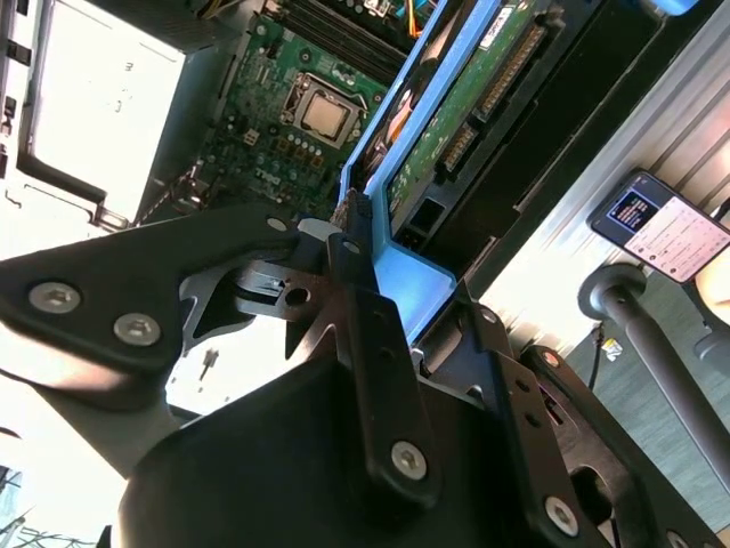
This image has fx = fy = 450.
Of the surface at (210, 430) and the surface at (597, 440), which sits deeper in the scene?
surface at (597, 440)
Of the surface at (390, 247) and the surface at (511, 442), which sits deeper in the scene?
surface at (390, 247)
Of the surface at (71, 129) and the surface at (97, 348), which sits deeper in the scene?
surface at (71, 129)
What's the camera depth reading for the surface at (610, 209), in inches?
19.0
